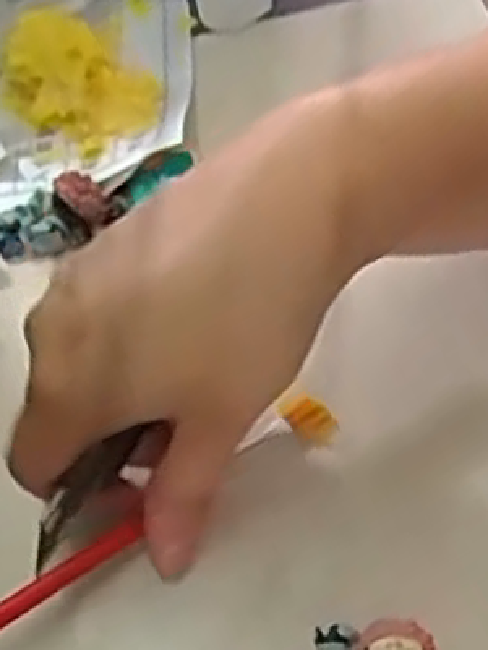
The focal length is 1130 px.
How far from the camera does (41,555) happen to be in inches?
12.11

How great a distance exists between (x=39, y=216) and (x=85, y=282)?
13.4 cm

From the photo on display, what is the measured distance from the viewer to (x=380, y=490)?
33.1cm

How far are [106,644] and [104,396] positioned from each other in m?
0.075

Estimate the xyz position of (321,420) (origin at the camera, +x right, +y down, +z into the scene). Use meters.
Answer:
(0.024, 0.029, 0.345)

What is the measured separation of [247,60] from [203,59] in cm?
1.8

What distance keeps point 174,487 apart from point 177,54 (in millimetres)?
237

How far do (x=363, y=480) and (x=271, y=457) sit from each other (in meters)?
0.029

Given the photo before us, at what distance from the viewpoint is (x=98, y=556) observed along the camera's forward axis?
0.315m

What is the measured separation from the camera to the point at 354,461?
1.106 ft

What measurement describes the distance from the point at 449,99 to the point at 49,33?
0.209 metres

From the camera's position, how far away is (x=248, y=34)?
19.69 inches

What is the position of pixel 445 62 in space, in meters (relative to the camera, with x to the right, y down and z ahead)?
(0.058, -0.074, 0.339)

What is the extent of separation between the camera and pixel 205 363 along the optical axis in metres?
0.285

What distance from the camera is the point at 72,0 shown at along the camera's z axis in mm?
500

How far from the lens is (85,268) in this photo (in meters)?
0.298

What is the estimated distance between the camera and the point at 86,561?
1.028 feet

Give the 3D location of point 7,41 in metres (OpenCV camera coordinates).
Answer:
(-0.093, -0.110, 0.473)
